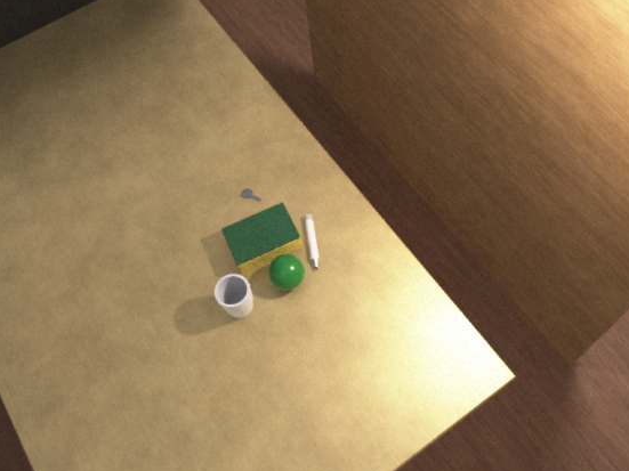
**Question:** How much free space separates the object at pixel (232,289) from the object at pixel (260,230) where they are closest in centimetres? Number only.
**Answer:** 2.9

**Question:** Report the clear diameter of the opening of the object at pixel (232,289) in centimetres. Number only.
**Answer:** 4.5

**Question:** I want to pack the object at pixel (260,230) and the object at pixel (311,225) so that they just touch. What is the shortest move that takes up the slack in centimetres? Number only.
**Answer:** 1.1

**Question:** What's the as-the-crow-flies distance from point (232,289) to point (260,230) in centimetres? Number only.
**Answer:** 10.2

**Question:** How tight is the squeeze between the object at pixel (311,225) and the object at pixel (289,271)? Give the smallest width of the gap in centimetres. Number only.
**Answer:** 2.1

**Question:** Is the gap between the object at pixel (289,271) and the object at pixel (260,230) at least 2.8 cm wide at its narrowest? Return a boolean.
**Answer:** false

